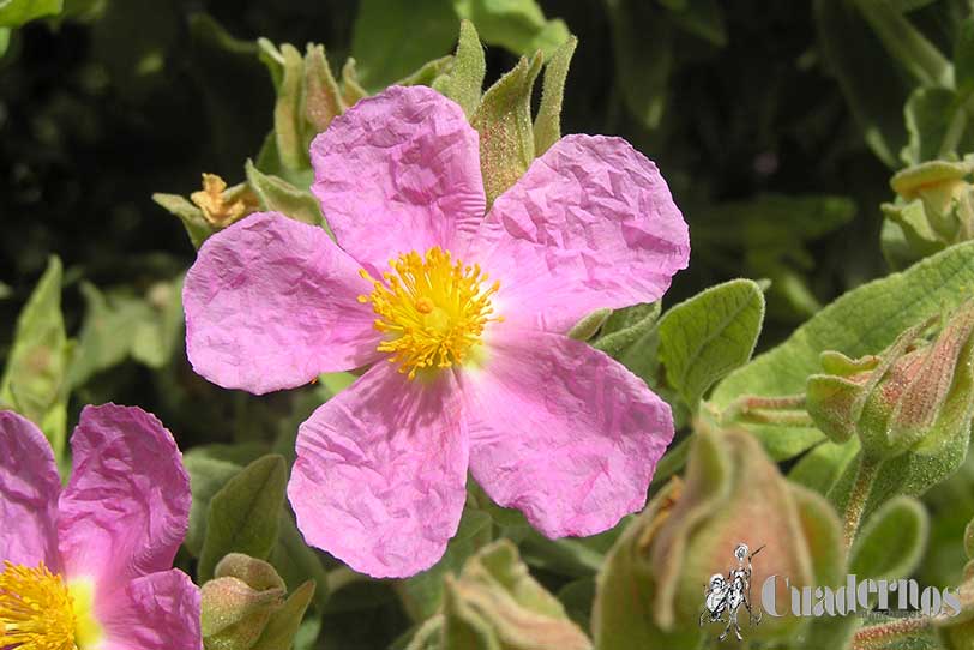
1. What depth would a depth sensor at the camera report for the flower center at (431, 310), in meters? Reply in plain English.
It's 0.20 meters away.
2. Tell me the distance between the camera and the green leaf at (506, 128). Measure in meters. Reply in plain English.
0.19 meters or so.
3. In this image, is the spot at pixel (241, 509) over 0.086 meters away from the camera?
Yes.
